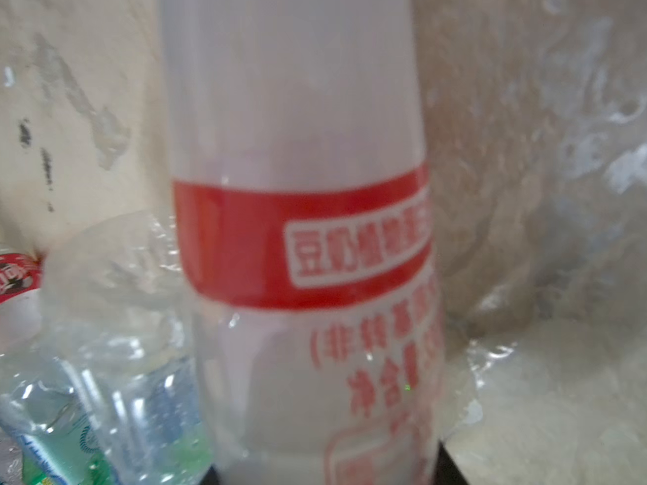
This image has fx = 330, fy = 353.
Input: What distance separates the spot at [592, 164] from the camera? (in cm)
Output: 6.9 centimetres
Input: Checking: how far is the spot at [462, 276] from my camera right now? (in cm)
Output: 9.3 centimetres
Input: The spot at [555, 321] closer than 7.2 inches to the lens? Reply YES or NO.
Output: YES
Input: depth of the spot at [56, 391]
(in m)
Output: 0.202 metres
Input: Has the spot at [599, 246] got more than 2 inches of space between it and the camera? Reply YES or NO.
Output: YES
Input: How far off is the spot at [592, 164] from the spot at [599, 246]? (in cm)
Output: 1.8 centimetres
